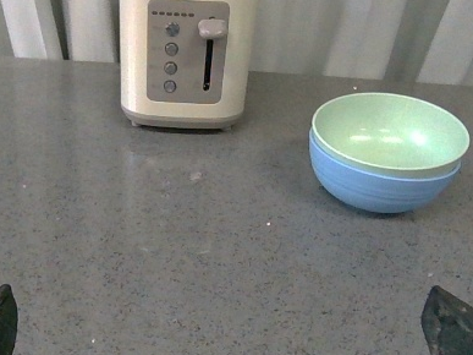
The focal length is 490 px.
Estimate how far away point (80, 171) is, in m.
0.50
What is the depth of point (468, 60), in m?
0.76
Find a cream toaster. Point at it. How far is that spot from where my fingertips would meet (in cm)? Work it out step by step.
Where the fingertips would meet: pixel (212, 303), depth ≈ 10.2 cm
Cream toaster: pixel (185, 36), depth ≈ 50.7 cm
Forward = object depth - fingertip depth = 50.7 - 10.2 = 40.5 cm
Right of the fingertips ≈ 0.7 cm
Down from the fingertips ≈ -19.3 cm
Distance = sqrt(forward^2 + right^2 + down^2) = sqrt(40.5^2 + 0.7^2 + (-19.3)^2) = 44.9 cm
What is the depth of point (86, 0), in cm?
74.7
